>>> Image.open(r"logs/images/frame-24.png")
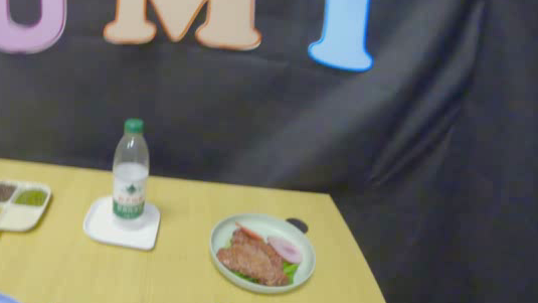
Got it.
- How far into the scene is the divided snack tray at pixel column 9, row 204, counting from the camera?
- 19.2 inches
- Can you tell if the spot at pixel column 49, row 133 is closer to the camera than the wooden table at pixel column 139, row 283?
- No
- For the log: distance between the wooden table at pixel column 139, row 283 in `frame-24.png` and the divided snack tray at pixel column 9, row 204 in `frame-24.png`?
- 13.3 inches
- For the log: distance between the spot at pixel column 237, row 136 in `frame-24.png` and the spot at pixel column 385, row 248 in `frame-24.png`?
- 20.7 inches
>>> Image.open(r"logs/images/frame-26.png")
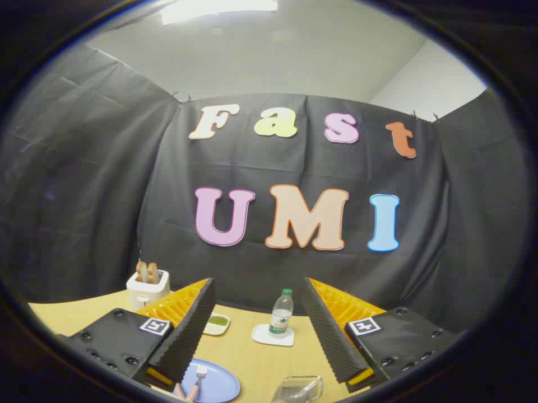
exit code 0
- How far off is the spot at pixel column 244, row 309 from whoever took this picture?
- 27.4 inches
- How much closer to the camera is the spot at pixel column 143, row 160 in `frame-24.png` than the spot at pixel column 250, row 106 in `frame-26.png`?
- 21.1 inches
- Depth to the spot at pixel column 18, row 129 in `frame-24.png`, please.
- 26.0 inches
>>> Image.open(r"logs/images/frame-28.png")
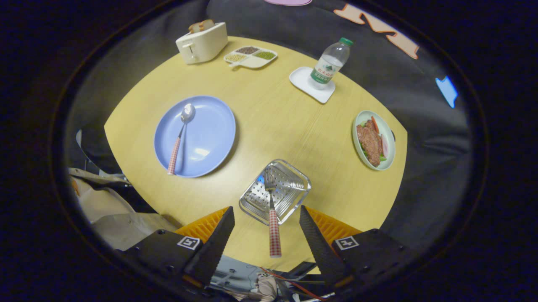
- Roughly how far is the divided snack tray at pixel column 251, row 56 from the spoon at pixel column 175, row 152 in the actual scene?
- 16.1 inches
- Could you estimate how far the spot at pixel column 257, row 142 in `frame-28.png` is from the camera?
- 11.8 inches
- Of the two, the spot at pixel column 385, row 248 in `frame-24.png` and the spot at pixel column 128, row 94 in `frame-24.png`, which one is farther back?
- The spot at pixel column 385, row 248 in `frame-24.png`
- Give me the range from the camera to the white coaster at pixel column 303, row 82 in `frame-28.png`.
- 13.6 inches
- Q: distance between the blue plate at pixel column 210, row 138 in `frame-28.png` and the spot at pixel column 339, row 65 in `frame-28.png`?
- 14.5 inches
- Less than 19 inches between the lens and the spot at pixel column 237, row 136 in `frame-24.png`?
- No
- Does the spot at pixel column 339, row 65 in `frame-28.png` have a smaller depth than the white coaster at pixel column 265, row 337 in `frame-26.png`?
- Yes
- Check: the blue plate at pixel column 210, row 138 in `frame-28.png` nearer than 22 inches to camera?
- Yes
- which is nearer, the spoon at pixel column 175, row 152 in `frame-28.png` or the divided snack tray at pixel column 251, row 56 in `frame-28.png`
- The spoon
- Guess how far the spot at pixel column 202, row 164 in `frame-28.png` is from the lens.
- 10.5 inches
